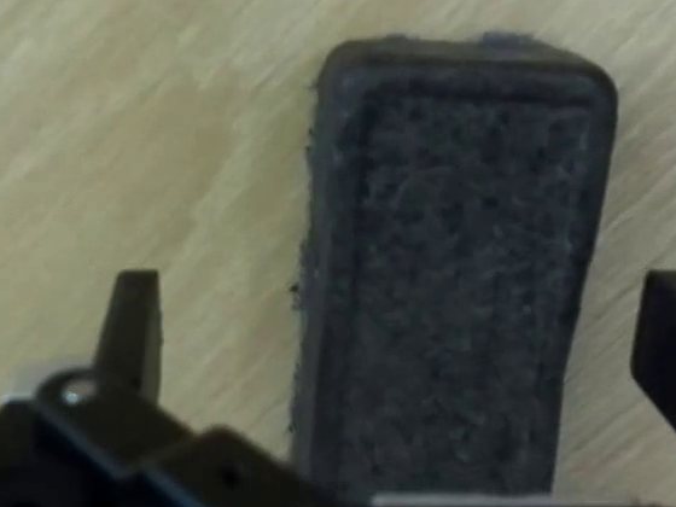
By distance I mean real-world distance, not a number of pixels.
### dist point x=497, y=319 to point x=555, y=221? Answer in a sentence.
The direct distance between point x=497, y=319 and point x=555, y=221 works out to 21 mm.

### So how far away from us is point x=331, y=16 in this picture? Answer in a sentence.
Looking through the camera, point x=331, y=16 is about 172 mm away.

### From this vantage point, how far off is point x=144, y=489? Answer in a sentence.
From the viewpoint of this photo, point x=144, y=489 is 92 mm away.

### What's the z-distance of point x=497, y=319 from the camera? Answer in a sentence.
The depth of point x=497, y=319 is 168 mm.

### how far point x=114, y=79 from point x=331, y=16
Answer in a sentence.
A string stretched from point x=114, y=79 to point x=331, y=16 would measure 45 mm.

